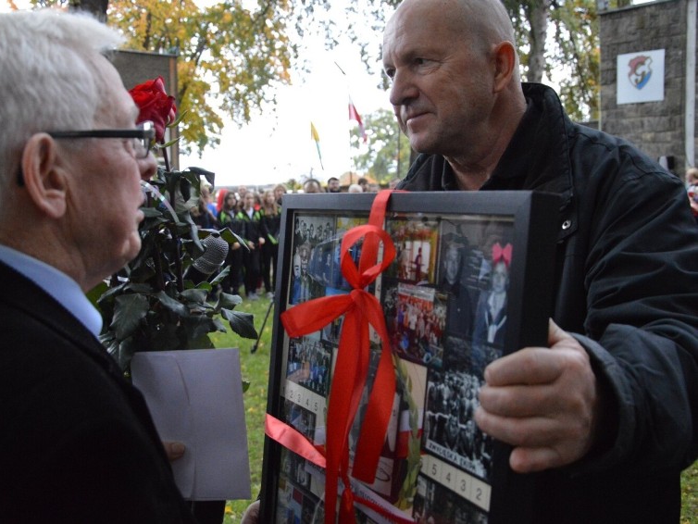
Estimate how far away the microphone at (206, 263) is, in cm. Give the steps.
Edge pixels: (221, 237), (195, 284)
Actual size parallel to the image plane ≈ 17.0 cm
Size in pixels = √((221 - 195)² + (284 - 237)²) = 54 px
Focal length ≈ 650 px
Distance = focal length · actual size / size in pixels = 650 · 17.0 / 54 = 204.6 cm
